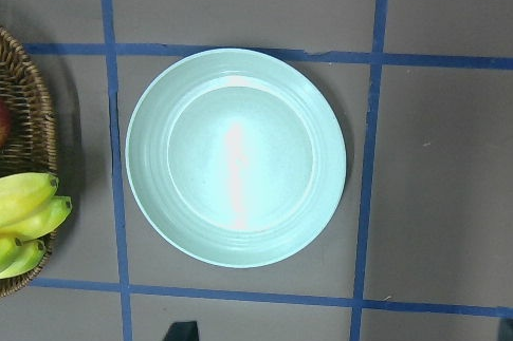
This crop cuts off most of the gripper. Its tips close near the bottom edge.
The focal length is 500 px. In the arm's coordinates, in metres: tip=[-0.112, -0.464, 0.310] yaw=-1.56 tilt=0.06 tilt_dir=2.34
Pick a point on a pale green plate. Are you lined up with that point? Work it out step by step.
Pale green plate: at (236, 153)
Where the gripper would land: (347, 173)
Error right in the picture: about -0.102 m
Error up in the picture: about 0.017 m
Picture right, in the arm's axes = (cos(yaw), sin(yaw)) = (cos(-1.56), sin(-1.56)) = (0.011, -1.000)
Picture up, in the arm's axes = (-sin(yaw), cos(yaw)) = (1.000, 0.011)
Move = error right * picture right + error up * picture up = -0.102 * (0.011, -1.000) + 0.017 * (1.000, 0.011) = (0.016, 0.102) m
Target = tip + move = (-0.112, -0.464) + (0.016, 0.102) = (-0.096, -0.362) m
Length of the move = sqrt(0.016^2 + 0.102^2) = 0.103 m
Lined up (within 0.02 m)? 0.103 >= 0.02, so no
